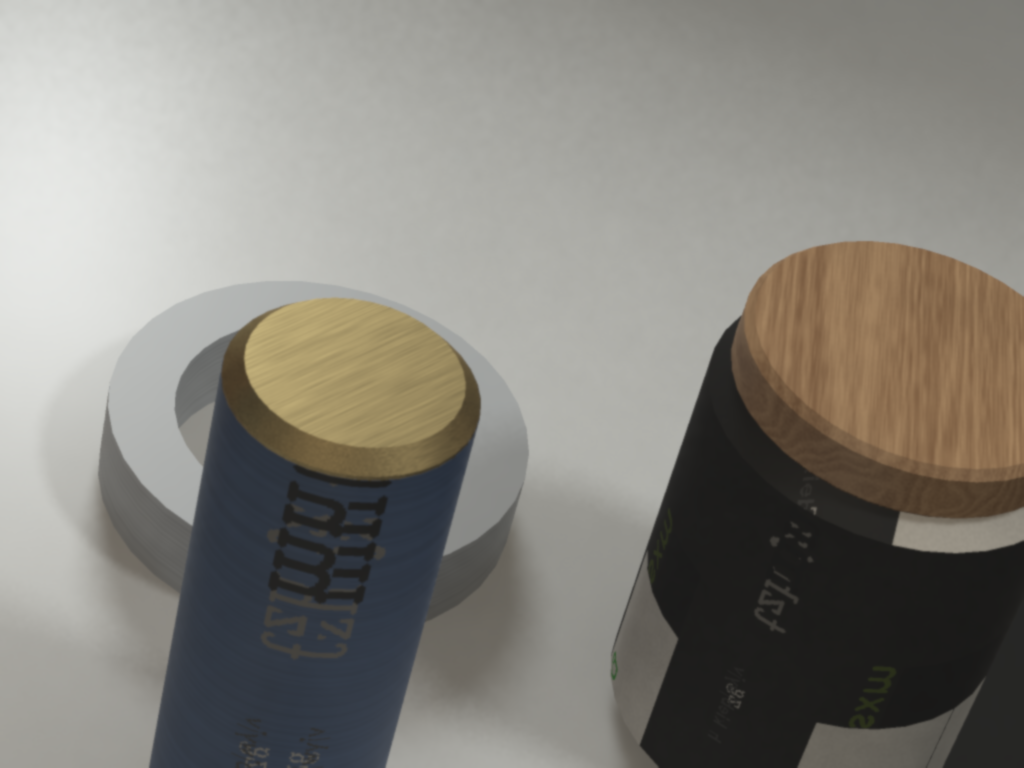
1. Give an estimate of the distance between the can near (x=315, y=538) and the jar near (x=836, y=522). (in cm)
~12 cm
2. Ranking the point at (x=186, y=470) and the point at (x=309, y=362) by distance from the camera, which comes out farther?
the point at (x=186, y=470)
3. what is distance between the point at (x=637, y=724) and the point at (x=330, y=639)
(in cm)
~12 cm
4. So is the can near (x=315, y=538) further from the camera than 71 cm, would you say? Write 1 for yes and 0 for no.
0
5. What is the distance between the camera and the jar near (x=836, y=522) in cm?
~57 cm
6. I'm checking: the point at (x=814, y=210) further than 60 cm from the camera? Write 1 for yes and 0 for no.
1
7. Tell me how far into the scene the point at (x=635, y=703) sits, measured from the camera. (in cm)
~64 cm
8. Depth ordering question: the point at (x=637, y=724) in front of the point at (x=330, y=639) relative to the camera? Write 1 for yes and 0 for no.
0
